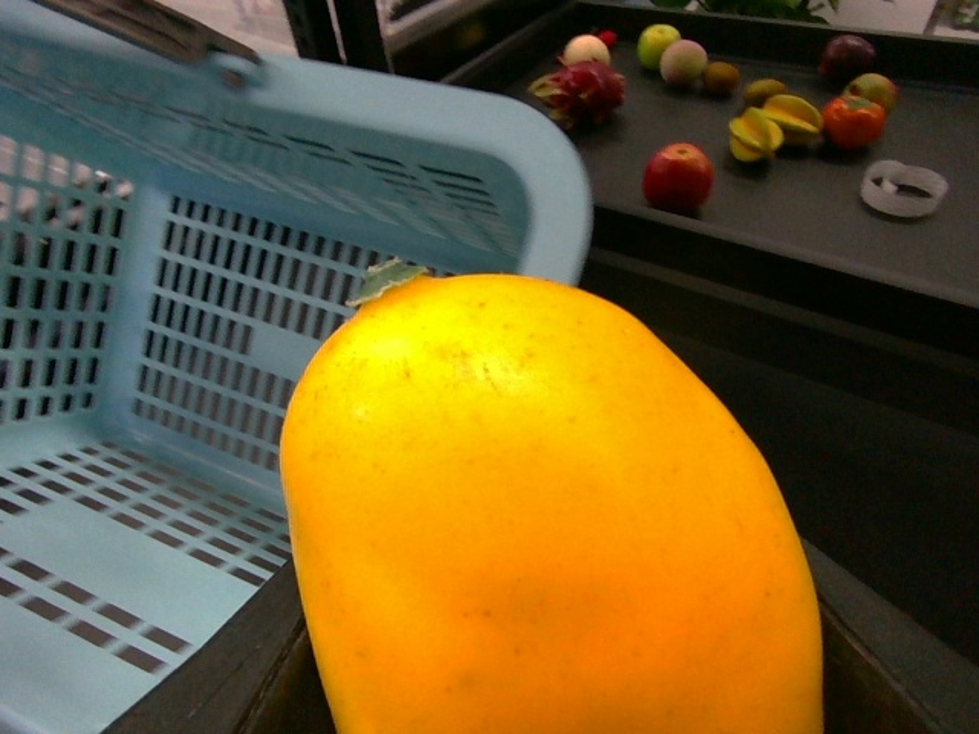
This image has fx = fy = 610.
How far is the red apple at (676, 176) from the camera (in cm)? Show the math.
Actual size ≈ 9.4 cm
Endpoints: (646, 168), (711, 186)
Size in pixels = √((711 - 646)² + (186 - 168)²) = 67 px
Depth = focal length · actual size / size in pixels = 610 · 9.4 / 67 = 85.6 cm
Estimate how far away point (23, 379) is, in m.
0.398
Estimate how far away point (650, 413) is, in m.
0.066
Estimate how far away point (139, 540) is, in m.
0.352
